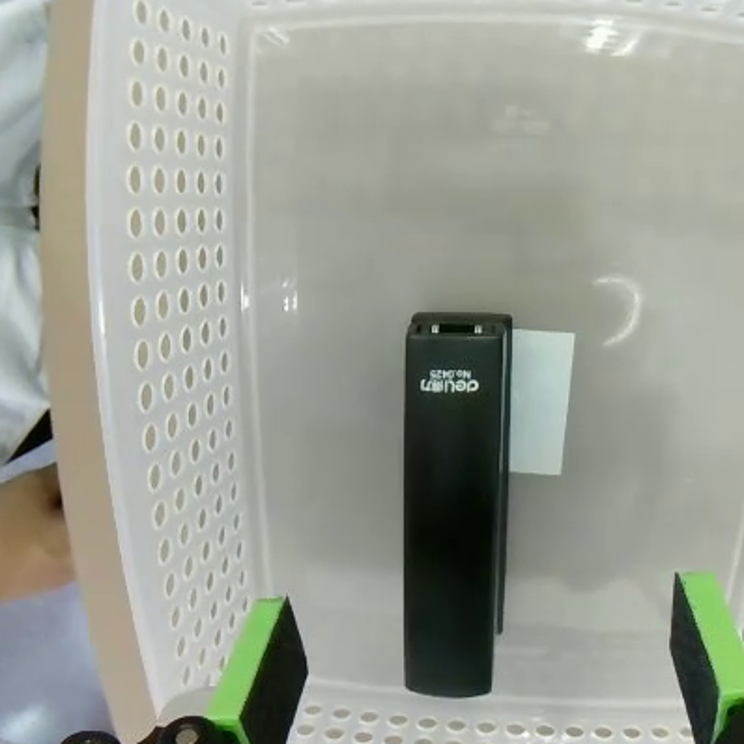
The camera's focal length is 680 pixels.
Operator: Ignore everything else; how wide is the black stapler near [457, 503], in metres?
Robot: about 0.03 metres
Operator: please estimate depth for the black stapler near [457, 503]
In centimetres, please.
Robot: about 19 centimetres
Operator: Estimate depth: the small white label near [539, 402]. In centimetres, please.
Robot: about 23 centimetres
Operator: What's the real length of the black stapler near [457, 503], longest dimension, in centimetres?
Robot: about 12 centimetres
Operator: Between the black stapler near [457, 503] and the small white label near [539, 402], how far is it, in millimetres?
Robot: about 54 millimetres
